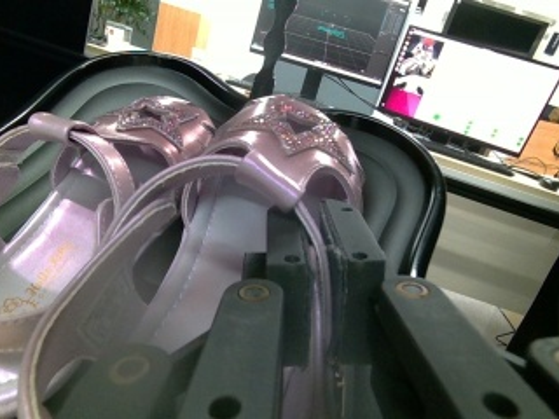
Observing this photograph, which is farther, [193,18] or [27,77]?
[193,18]

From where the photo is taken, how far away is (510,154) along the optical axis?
4.994 ft

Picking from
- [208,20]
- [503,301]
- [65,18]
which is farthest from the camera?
[208,20]

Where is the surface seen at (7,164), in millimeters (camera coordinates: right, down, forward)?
(-108, -18, 148)

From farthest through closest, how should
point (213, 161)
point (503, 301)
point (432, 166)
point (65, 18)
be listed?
point (503, 301) → point (65, 18) → point (432, 166) → point (213, 161)

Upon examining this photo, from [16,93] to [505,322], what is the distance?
198.5cm

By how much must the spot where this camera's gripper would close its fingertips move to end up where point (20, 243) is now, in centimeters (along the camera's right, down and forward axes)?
(-12.4, 0.9, 5.5)

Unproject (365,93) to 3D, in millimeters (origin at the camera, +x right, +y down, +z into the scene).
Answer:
(368, -494, 1616)

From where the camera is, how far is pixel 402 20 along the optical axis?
58.32 inches

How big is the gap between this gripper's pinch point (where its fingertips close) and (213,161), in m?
0.04

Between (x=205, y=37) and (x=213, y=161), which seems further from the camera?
(x=205, y=37)

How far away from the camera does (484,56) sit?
1.44 meters

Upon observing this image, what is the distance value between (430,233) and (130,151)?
0.17 meters

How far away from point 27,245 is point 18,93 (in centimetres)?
153.1

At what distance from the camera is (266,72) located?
10.64 inches

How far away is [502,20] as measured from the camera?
276.4 centimetres

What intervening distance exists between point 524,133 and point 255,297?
1.73 metres

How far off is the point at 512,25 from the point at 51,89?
133.76 inches

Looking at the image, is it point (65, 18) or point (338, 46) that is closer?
point (65, 18)

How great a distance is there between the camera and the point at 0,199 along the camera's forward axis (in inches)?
5.92

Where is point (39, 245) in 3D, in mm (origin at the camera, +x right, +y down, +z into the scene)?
(-110, 16, 171)

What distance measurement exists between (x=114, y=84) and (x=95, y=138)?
14.9 centimetres

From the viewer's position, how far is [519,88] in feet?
4.72

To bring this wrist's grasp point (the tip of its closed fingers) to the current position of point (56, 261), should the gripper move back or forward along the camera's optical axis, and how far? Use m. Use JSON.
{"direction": "forward", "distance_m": 0.056}

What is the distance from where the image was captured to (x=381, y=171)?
25.9 cm

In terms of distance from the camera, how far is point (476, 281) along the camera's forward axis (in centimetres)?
148.8

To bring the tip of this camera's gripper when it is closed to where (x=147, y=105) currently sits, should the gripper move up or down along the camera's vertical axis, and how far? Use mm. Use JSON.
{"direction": "up", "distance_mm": 63}
